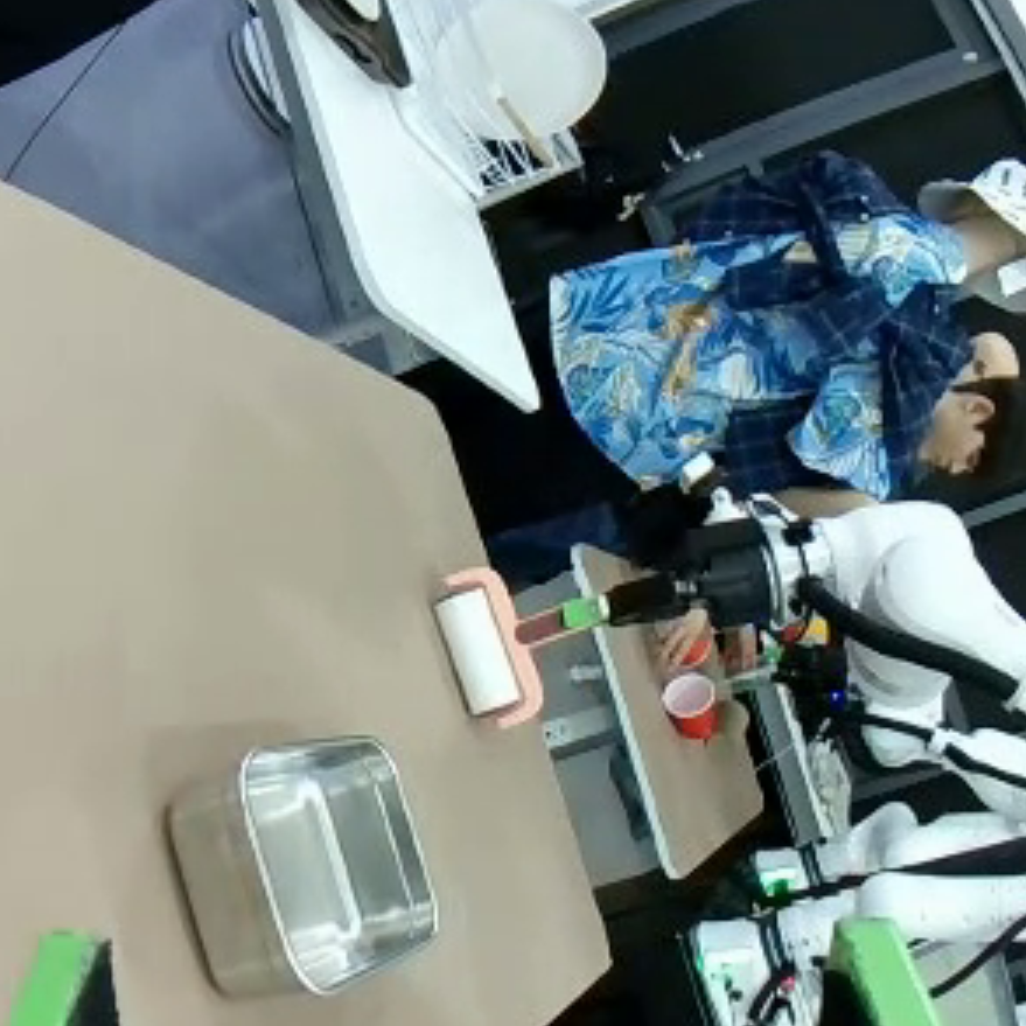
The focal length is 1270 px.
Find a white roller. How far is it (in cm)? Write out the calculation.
Pixel: (463, 618)
Edge pixels: (456, 593), (499, 708)
Size in the image = sqrt((499 - 456)^2 + (708 - 593)^2) = 123 px
Actual size: about 10.2 cm
Depth = focal length * actual size / size in the image = 1270 * 10.2 / 123 = 105.3 cm
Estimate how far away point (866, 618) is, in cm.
95.4
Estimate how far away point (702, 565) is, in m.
1.031
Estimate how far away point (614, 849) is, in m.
2.161
